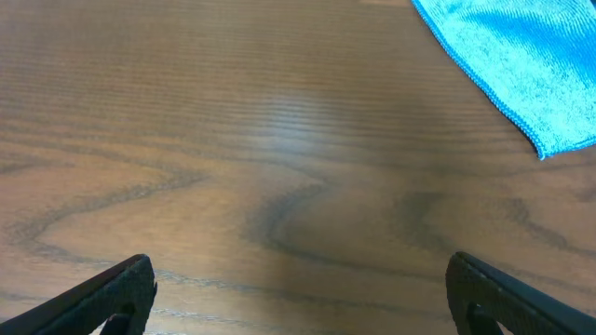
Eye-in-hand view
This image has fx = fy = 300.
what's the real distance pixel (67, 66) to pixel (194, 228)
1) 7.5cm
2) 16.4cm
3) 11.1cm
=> 2)
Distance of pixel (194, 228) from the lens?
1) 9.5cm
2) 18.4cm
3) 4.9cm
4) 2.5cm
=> 2)
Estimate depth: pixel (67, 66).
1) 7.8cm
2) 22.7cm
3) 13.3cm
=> 2)
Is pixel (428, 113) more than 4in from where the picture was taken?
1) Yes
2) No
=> 1)
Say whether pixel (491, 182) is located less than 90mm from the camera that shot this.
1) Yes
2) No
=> 2)
